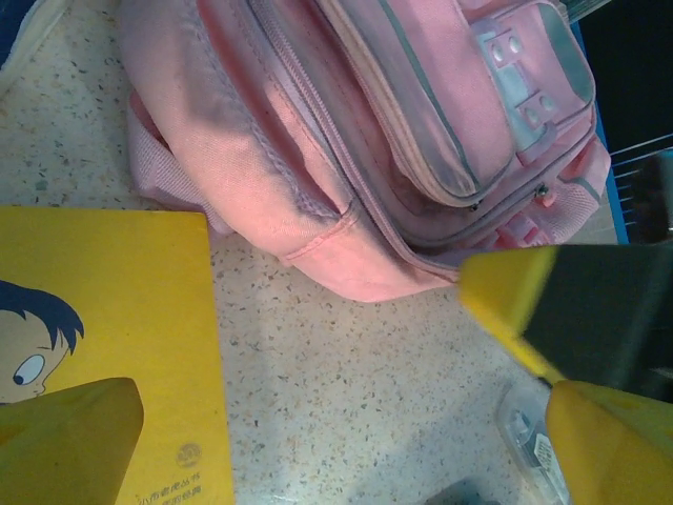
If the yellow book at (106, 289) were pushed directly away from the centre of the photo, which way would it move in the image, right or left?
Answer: left
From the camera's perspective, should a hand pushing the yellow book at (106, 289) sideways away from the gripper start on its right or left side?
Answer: right
